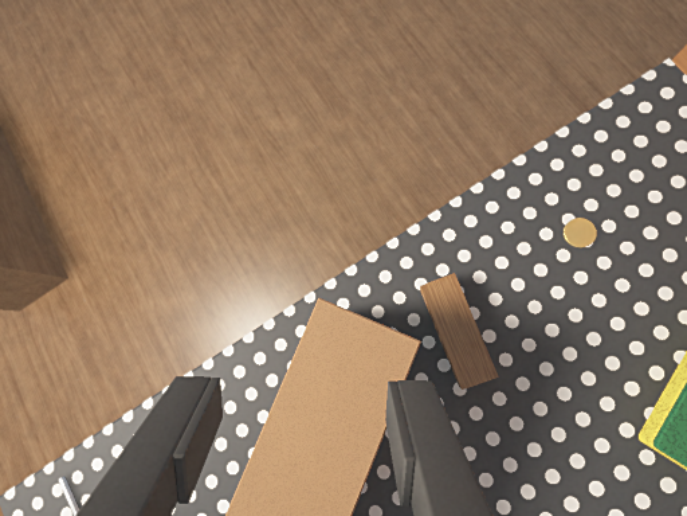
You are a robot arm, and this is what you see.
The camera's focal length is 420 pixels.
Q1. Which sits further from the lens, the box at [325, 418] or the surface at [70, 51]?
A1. surface at [70, 51]

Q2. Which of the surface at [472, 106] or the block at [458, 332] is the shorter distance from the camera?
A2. block at [458, 332]

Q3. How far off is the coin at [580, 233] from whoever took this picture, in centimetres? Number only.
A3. 31.1

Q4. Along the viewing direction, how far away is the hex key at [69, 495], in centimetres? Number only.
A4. 33.4

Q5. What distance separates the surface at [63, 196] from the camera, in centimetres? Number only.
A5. 140.2

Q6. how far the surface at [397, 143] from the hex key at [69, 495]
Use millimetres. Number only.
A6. 1125

